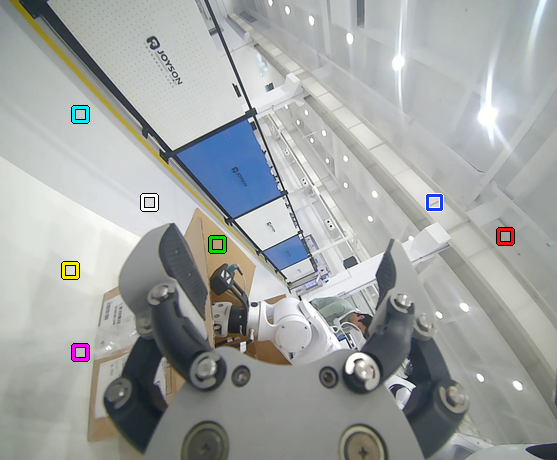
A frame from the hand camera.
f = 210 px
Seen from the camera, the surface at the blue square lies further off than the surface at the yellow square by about 4.59 metres.
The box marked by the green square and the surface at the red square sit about 5.93 metres from each other.
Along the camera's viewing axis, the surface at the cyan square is 1.35 metres out.
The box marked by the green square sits 0.50 metres from the camera.
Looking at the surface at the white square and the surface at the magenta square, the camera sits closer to the surface at the magenta square.
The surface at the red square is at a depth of 4.02 metres.
